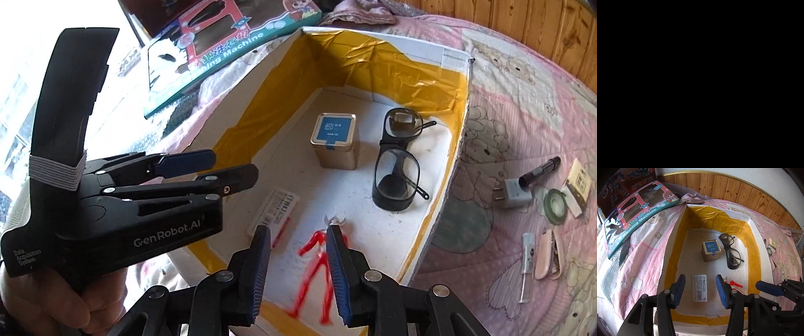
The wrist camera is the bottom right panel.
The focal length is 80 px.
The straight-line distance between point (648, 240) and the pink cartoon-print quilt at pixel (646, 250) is 42 mm.
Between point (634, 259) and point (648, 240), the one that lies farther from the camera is point (648, 240).
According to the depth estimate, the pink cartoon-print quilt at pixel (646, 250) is 252 mm from the camera.
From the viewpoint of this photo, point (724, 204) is 460 mm away.
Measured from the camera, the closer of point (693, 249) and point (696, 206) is point (696, 206).
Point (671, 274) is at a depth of 175 mm.
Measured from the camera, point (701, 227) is 290 mm away.
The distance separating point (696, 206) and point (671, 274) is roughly 207 mm.
